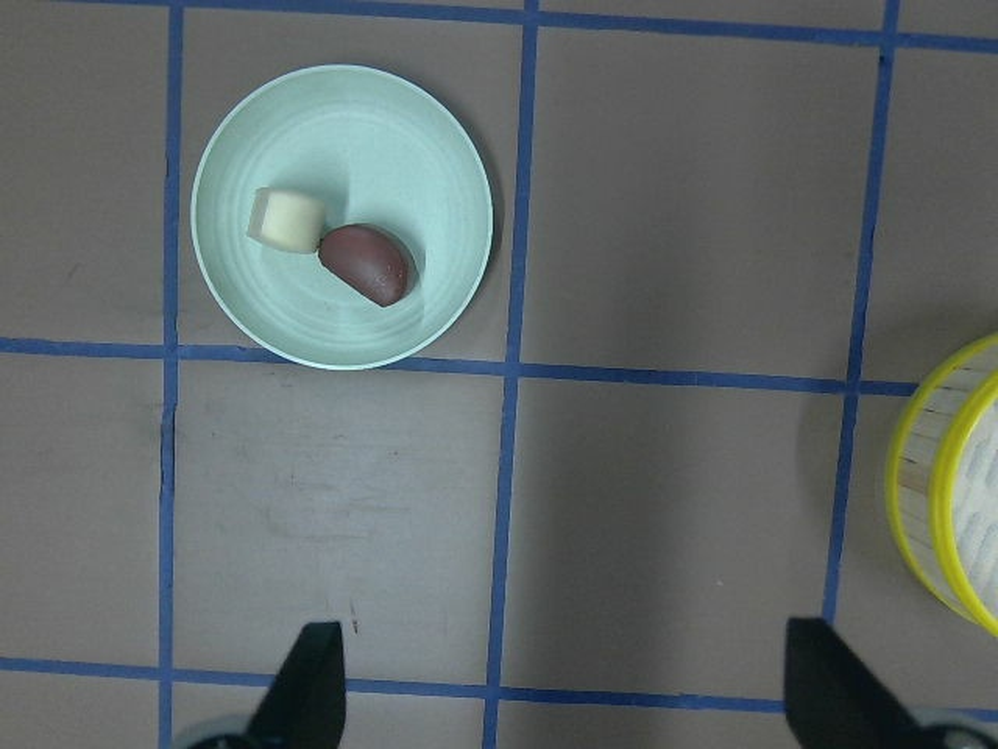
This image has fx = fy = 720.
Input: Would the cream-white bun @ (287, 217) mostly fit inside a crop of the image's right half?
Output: no
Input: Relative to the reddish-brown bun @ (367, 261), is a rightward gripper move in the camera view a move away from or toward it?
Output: away from
